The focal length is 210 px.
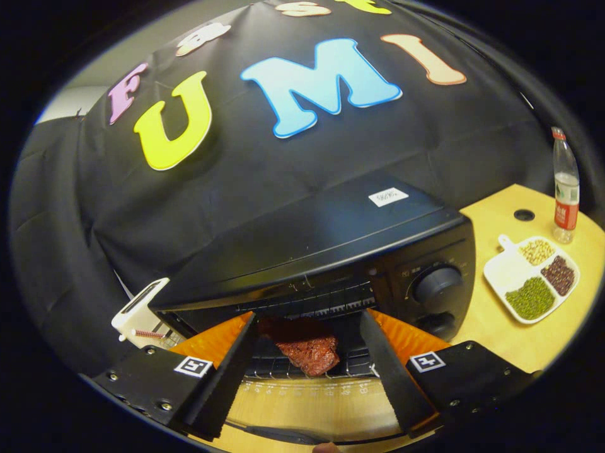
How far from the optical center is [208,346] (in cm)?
8.6

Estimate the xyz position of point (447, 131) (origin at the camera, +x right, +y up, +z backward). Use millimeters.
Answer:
(352, 267, -349)

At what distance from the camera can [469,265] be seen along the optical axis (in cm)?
10.0

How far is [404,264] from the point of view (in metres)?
0.102

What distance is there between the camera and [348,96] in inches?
14.35

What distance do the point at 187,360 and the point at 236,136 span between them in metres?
0.486

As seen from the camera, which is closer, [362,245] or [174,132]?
[362,245]

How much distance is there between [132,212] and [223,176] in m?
0.398

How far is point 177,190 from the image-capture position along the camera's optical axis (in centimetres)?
47.3

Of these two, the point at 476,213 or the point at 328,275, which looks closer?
the point at 328,275

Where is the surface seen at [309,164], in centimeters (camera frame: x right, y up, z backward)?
(1.5, 15.3, -42.3)

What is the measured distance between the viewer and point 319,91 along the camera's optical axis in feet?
1.202

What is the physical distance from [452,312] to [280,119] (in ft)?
1.586

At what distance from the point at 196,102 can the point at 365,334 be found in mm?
632

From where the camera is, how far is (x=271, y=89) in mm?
376

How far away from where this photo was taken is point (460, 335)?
0.146m

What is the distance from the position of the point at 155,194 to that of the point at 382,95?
2.200ft

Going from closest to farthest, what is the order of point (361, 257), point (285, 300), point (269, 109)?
1. point (361, 257)
2. point (285, 300)
3. point (269, 109)

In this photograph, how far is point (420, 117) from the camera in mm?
354

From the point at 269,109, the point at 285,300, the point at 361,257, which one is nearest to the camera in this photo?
the point at 361,257

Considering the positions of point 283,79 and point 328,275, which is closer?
point 328,275

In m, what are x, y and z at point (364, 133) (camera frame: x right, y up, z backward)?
(0.134, 0.233, -0.387)

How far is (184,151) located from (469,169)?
0.732 m
